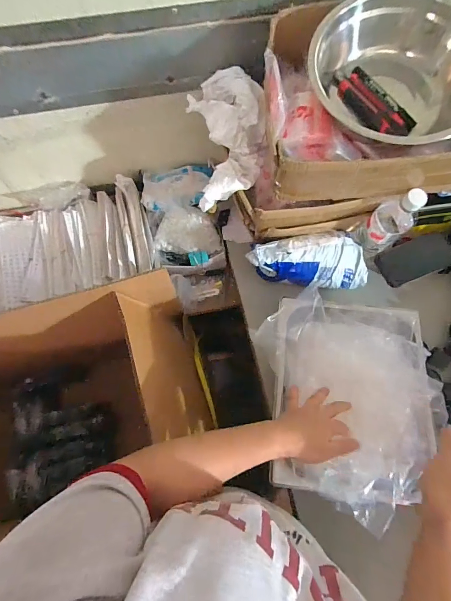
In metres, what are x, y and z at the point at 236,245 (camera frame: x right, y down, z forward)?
(0.025, -0.131, 0.768)

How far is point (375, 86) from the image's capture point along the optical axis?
0.51m

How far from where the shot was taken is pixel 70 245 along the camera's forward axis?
0.72 meters

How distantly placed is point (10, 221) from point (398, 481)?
0.92 m

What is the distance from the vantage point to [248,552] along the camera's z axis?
10.33 inches

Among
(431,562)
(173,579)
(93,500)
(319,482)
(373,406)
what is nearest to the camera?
(173,579)

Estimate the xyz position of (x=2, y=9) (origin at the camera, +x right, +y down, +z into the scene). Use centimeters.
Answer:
(-32.4, -42.4, 47.3)

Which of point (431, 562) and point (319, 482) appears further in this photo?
point (319, 482)

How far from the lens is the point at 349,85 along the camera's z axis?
515mm

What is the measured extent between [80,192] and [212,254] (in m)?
0.35

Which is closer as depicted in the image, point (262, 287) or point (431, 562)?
point (431, 562)

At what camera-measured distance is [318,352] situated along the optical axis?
57.3cm

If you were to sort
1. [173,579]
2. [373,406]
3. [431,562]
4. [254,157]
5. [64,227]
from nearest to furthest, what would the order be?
1. [173,579]
2. [431,562]
3. [373,406]
4. [254,157]
5. [64,227]

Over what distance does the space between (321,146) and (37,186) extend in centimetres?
63.5

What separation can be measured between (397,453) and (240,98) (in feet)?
2.07

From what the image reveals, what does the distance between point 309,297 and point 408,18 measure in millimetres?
429

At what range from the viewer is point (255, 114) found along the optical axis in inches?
21.91

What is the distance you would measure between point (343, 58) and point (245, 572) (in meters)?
0.64

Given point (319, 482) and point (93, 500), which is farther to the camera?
point (319, 482)

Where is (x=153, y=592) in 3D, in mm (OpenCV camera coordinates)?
(-45, 184, 205)

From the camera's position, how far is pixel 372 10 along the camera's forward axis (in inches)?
18.18

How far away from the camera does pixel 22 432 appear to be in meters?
0.78

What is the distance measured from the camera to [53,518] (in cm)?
26.7
